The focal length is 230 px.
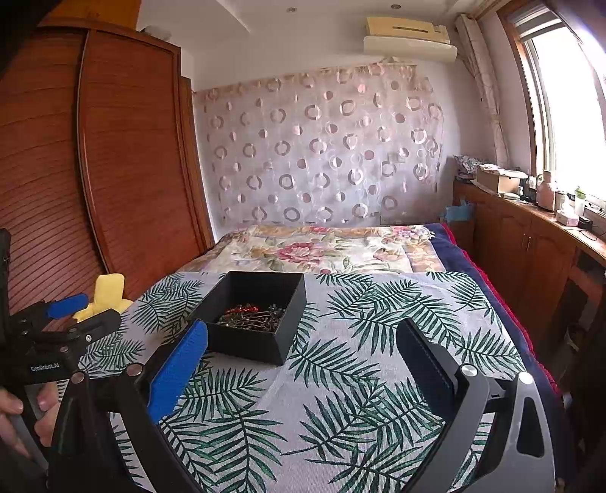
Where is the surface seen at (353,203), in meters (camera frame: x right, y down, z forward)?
(0.480, -0.485, 2.092)

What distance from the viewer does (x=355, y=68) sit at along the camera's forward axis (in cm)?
154.4

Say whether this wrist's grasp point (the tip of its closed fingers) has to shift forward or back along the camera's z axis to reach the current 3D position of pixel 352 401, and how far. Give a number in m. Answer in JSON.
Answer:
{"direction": "forward", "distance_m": 0.072}

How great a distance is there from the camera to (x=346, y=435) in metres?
0.166

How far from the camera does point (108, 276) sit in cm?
52.5

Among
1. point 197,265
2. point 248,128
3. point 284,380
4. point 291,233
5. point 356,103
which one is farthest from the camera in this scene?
point 248,128

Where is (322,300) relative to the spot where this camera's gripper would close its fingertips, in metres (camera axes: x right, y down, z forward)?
(0.031, 0.034, 0.240)

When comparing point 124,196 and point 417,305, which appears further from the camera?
point 124,196

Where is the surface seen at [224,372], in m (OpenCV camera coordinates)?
(-0.096, 0.144, 0.250)

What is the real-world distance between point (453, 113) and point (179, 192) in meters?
2.351

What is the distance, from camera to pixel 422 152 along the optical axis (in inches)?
68.66

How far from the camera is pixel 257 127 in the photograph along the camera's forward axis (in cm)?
193.1

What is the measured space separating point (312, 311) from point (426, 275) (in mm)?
222

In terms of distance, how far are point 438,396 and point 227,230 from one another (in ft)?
8.272

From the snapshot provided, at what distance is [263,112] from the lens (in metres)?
1.857

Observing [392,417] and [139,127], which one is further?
[139,127]

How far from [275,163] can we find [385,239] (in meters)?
1.316

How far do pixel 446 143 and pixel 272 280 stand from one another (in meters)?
2.186

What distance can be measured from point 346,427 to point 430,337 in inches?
6.28

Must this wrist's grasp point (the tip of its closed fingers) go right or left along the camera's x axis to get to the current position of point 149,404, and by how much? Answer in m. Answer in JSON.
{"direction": "left", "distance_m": 0.051}

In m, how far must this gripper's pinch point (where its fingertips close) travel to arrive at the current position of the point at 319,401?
0.137

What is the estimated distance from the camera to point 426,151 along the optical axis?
1.731 meters

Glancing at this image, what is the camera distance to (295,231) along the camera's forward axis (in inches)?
60.43

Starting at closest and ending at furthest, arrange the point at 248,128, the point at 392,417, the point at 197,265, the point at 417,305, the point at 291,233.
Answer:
1. the point at 392,417
2. the point at 417,305
3. the point at 197,265
4. the point at 291,233
5. the point at 248,128

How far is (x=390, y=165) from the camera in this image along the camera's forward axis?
1.872m

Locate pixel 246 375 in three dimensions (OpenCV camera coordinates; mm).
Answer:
(-66, 141, 246)
